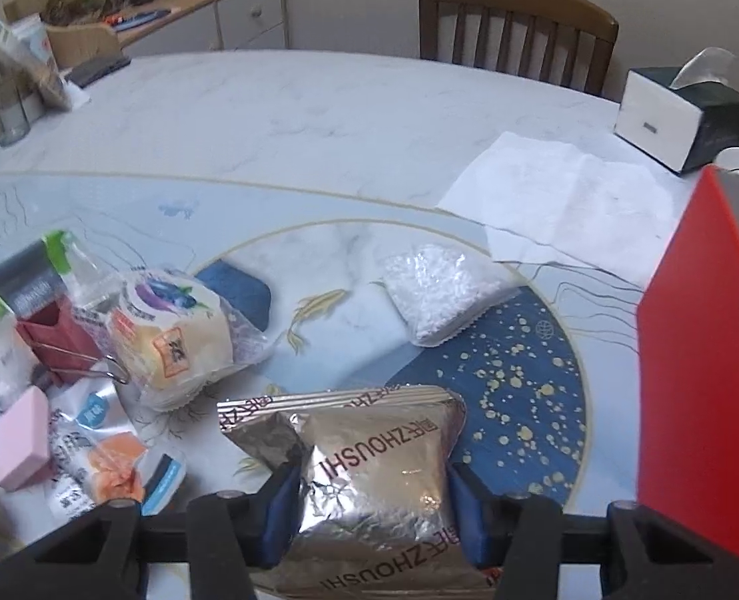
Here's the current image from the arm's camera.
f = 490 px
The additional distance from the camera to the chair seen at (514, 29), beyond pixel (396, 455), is 87.3 centimetres.
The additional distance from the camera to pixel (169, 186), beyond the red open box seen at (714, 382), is 22.2 centimetres.
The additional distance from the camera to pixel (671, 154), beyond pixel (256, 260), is 7.7 centimetres.
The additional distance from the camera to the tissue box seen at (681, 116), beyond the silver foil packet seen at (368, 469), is 23.2 centimetres.
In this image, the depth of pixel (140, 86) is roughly 55.5 centimetres.
